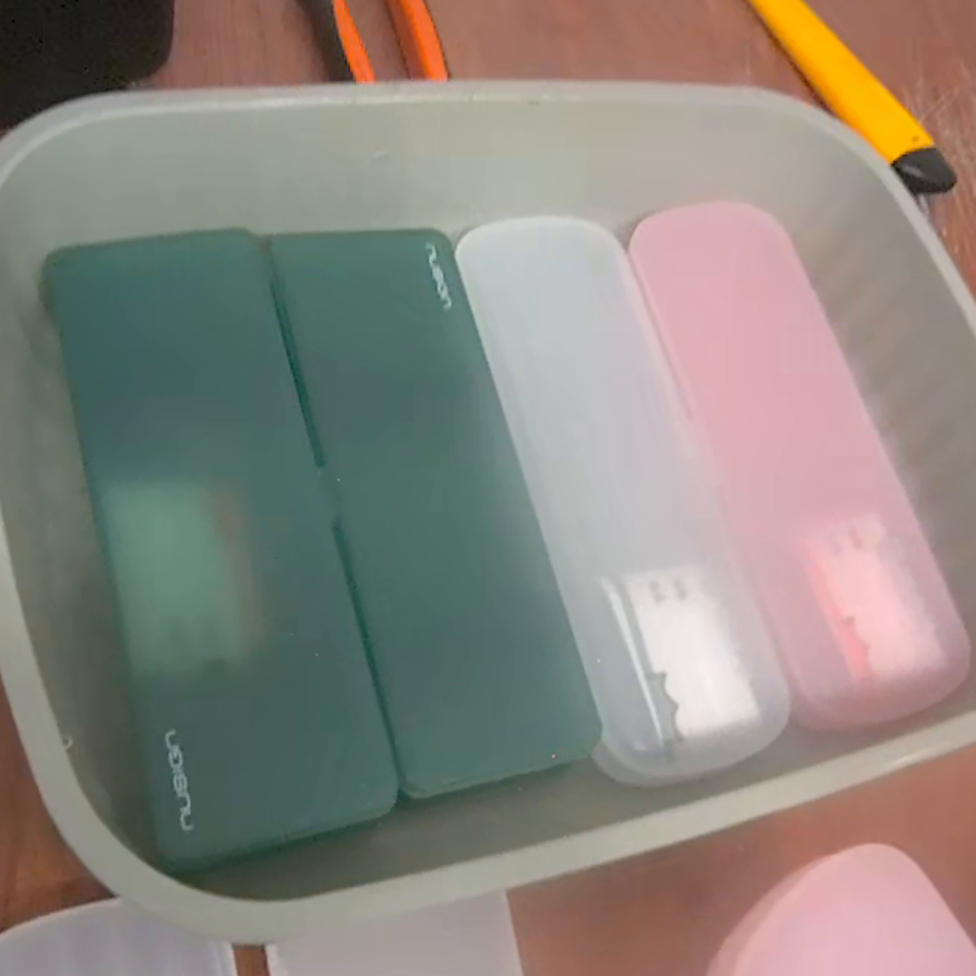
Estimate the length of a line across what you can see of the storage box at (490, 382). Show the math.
True span: about 26.3 cm
Edges: (427, 85), (593, 863)
Apparent span = sqrt((593 - 427)^2 + (863 - 85)^2) = 796 px
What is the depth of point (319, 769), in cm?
29.4
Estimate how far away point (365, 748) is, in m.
0.30
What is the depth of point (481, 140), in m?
0.38
